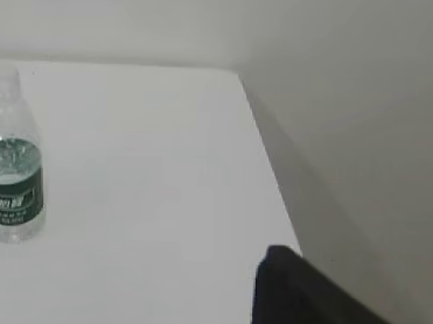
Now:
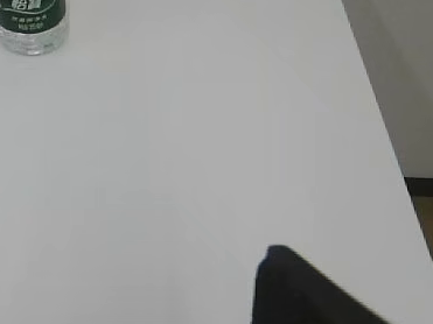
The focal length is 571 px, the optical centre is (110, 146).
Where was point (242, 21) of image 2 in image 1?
[195, 208]
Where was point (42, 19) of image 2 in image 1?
[23, 214]
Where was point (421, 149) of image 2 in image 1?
[382, 303]
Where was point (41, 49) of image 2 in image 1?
[21, 237]
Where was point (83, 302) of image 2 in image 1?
out of view
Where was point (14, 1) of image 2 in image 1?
out of view
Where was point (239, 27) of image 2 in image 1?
[193, 214]
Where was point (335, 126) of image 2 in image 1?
hidden
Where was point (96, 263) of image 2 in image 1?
out of view
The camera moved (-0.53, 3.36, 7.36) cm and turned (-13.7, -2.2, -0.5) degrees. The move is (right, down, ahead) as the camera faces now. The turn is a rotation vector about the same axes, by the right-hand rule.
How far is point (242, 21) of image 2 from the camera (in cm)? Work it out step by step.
Same point in image 1: (195, 208)
Lens distortion: small
Corrected for the turn = (195, 208) rotated by (13.7, 2.2, 0.5) degrees = (218, 72)
Disparity in y = 72 - 21 = 51 px
Pixels from centre = 72 - 146 = -74 px
Depth = (focal length · move down - pixels from centre · move ahead) / disparity = (571 · 3.36 - (-74) · 7.36) / 51 = (1918.56 - (-544.64)) / 51 = 2463.2 / 51 = 48.3 cm
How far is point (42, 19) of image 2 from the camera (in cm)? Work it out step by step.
Same point in image 1: (23, 214)
Lens distortion: small
Corrected for the turn = (23, 214) rotated by (13.7, 2.2, 0.5) degrees = (45, 76)
Disparity in y = 76 - 19 = 57 px
Pixels from centre = 76 - 146 = -70 px
Depth = (focal length · move down - pixels from centre · move ahead) / disparity = (571 · 3.36 - (-70) · 7.36) / 57 = (1918.56 - (-515.2)) / 57 = 2433.76 / 57 = 42.7 cm
